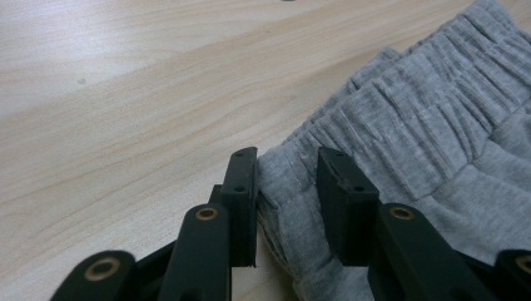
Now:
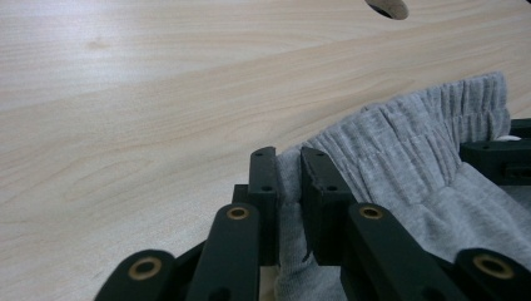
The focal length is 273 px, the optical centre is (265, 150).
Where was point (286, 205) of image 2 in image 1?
moved
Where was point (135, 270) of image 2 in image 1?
on the gripper
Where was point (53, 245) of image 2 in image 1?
out of view
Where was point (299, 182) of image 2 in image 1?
moved
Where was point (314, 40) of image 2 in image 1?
[149, 56]
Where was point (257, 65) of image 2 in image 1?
[39, 115]
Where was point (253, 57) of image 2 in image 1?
[37, 101]
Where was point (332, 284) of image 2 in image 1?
moved
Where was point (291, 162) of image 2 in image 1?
moved
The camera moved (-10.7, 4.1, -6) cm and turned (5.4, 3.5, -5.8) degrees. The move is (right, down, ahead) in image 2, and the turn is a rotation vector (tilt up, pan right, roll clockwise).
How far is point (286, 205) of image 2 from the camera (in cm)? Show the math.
In image 1: it moved, so can't triangulate
Depth by eye ≈ 10.2 cm
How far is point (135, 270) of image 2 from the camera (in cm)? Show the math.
In image 1: it moves with the camera, so can't triangulate
Depth by eye ≈ 5.7 cm
